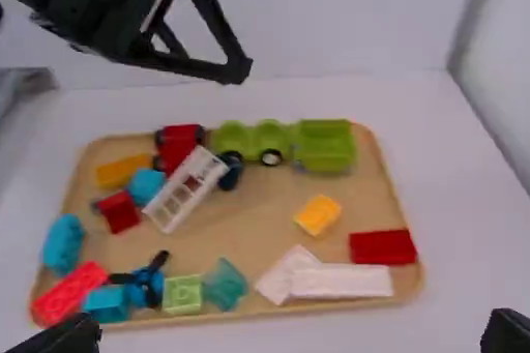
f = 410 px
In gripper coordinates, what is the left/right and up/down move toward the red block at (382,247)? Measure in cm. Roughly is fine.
The gripper should go 9 centimetres right and 16 centimetres down.

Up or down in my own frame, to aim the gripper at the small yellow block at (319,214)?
It's down.

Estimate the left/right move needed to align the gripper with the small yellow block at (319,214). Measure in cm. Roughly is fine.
My estimate is 3 centimetres right.

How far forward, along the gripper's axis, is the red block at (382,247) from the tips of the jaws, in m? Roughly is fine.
0.27 metres along the approach axis.

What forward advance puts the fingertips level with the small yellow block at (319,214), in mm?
311 millimetres ahead.

